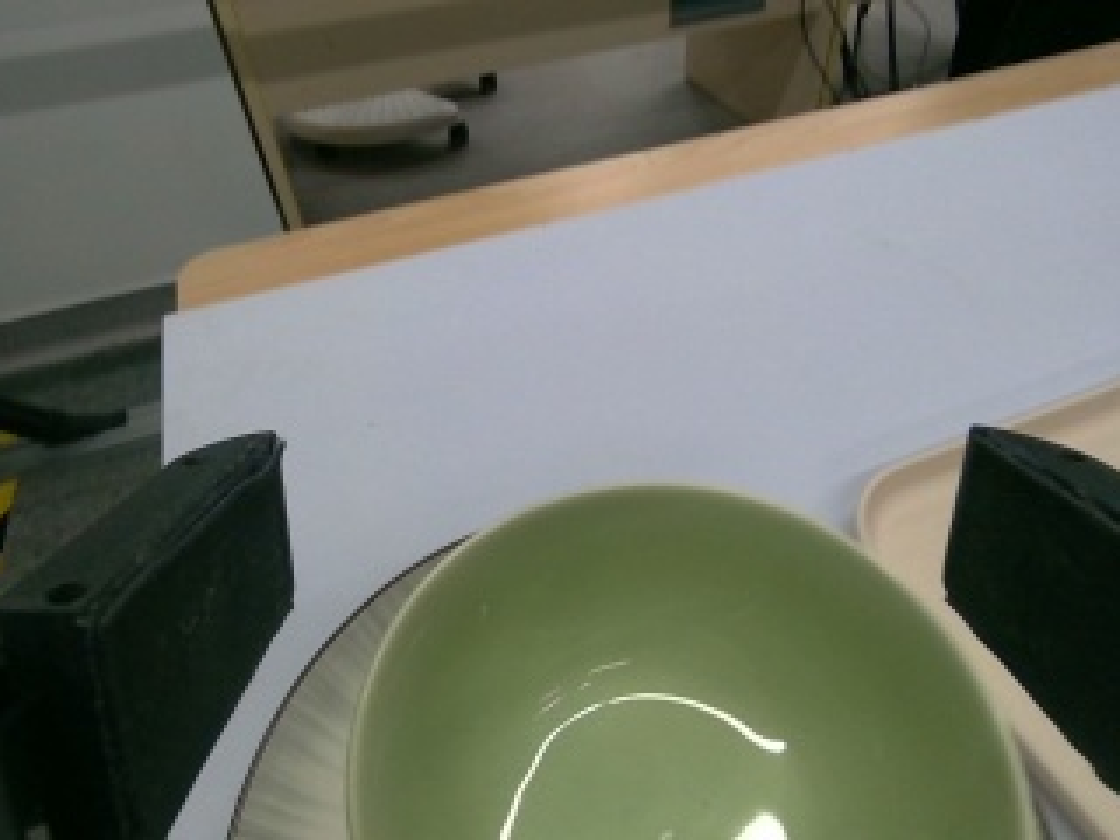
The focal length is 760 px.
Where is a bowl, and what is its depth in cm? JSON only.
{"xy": [666, 673], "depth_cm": 19.8}
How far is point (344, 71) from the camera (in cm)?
125.4
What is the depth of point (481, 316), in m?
0.356
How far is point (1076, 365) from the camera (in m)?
0.311
